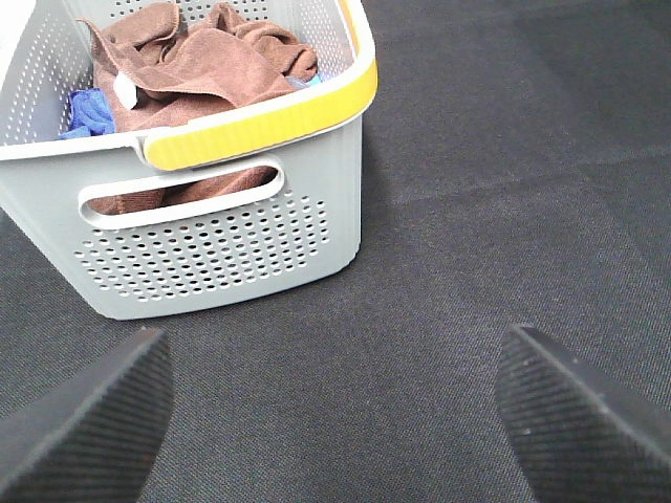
Compute the distance from the fingertips to the blue cloth @ [87, 110]. -> ~44.6 centimeters.
Is the pointing axis of your fingers within 5 centimeters of the grey perforated basket @ [221, 253]? -> No.
What forward distance along the tool axis separates the fingertips from the grey perforated basket @ [221, 253]? -> ~23.9 centimeters.
